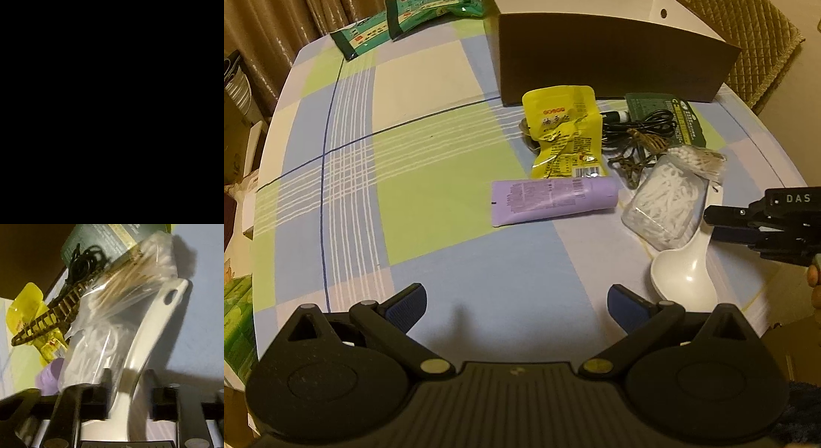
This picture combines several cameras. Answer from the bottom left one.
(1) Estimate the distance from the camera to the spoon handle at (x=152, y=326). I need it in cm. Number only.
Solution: 14.4
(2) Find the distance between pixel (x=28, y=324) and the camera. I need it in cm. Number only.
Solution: 24.7
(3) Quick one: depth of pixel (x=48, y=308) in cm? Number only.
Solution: 26.4
